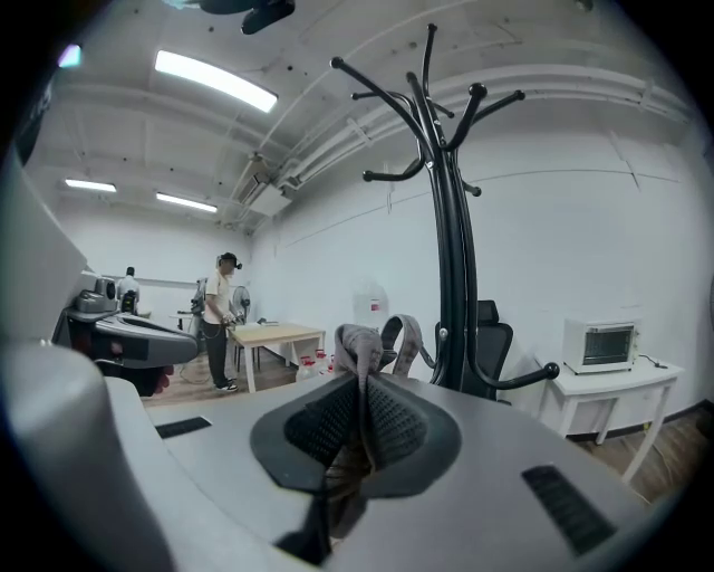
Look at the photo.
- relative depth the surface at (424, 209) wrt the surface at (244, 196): -1.08 meters
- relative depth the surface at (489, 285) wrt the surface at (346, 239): -1.00 meters
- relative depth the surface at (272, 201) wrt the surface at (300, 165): 0.93 meters
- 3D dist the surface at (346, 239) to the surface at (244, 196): 2.32 meters
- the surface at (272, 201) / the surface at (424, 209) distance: 2.79 meters
